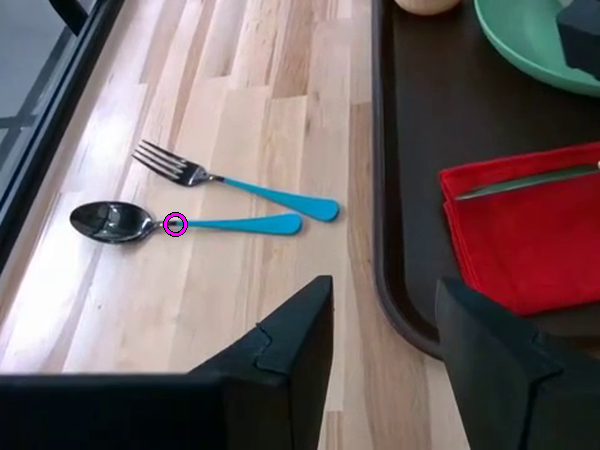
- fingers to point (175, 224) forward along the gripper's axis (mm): 238
